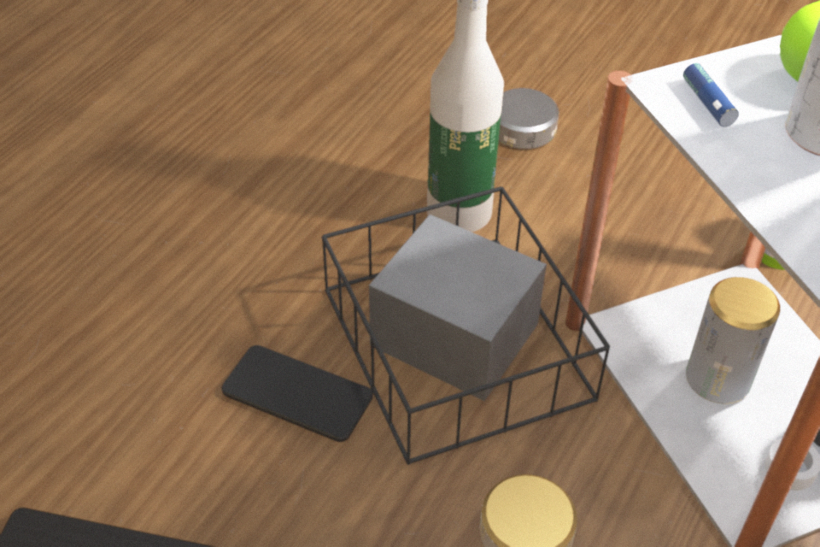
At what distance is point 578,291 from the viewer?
1.137 meters

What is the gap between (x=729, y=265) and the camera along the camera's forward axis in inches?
49.20

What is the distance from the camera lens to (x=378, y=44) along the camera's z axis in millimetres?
1525

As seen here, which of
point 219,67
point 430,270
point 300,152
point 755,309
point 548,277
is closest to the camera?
point 755,309

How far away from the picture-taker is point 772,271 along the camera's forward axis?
1.244 meters

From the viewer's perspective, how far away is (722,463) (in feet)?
3.489

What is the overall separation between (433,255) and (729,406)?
12.96 inches

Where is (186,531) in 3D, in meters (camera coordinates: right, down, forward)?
(-0.203, 0.234, 1.014)

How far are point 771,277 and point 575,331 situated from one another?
9.44 inches

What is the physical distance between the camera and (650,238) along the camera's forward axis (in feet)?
4.189

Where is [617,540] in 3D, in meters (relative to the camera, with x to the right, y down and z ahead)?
(0.189, 0.242, 1.013)

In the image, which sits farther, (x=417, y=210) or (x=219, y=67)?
(x=219, y=67)

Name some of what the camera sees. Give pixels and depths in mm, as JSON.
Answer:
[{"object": "battery", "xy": [711, 94], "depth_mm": 913}]

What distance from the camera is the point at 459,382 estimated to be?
1.118m

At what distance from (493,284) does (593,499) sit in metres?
0.226

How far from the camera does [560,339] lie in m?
1.166

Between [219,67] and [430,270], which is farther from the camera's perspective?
[219,67]

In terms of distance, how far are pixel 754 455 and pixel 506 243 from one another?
363mm
